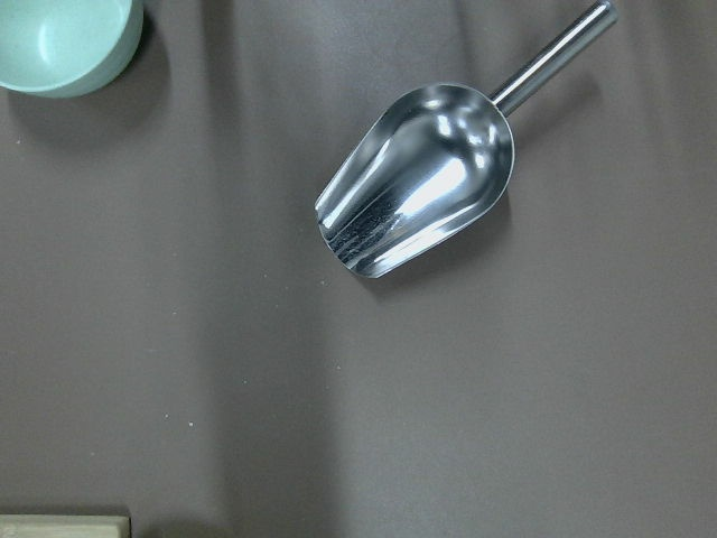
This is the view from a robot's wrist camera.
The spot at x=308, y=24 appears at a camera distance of 397 mm.
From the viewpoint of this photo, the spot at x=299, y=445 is 374 mm away.
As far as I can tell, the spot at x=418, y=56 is 388 mm from the camera.
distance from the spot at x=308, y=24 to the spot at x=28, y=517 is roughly 424 mm
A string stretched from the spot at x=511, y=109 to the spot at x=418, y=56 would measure 92 mm.
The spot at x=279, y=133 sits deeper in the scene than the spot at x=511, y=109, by 54 mm.
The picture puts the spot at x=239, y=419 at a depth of 379 mm.
